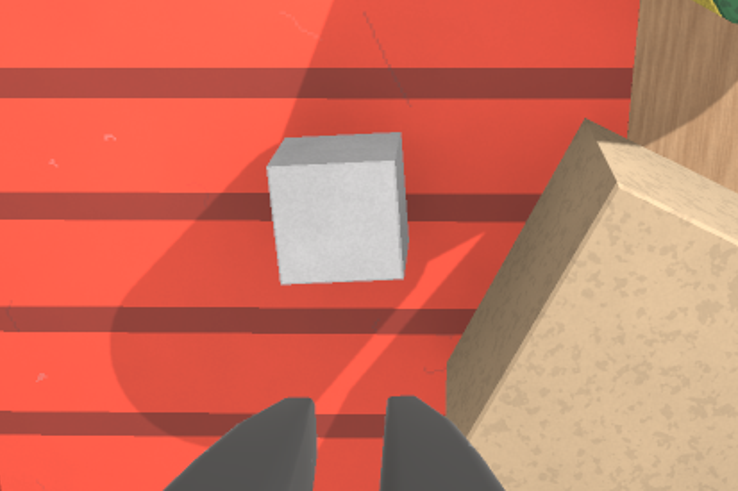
Left or right of the claw is the spot at (658, 368)? Answer in a sentence. I'm going with right.
How far to the left or right of where the gripper is pointing is the block at pixel (340, 208)? No need to be exact. Answer in a sentence. My estimate is 1 cm left.
Which lies nearer to the arm's fingertips, the box at pixel (717, 349) or the spot at (131, 206)? Answer in a sentence. The box at pixel (717, 349), it's closer.
From the fingertips, how far forward (along the gripper axis) is the block at pixel (340, 208)? No need to be exact. Tell me briefly. 9 cm forward.
From the fingertips, how far forward (along the gripper axis) is the spot at (658, 368)? No need to be exact. Tell me briefly. 6 cm or so.
